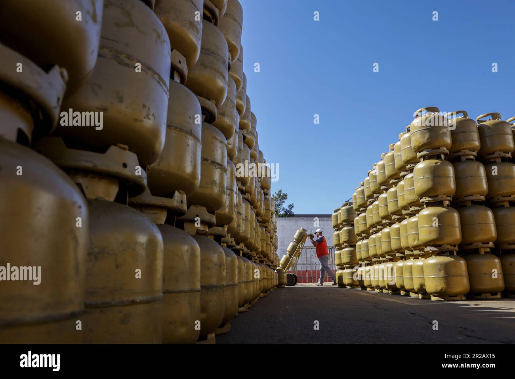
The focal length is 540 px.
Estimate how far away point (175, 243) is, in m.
1.339
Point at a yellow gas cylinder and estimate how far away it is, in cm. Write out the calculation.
Pixel: (119, 274)
Endpoints: (120, 204), (126, 342)
Span in the image = √((126 − 120)² + (342 − 204)²) = 138 px
True span ≈ 32.0 cm
Depth = focal length × true span ÷ span in the image = 540 × 32.0 ÷ 138 = 125.2 cm
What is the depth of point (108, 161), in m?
1.255
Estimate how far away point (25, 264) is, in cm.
115.6
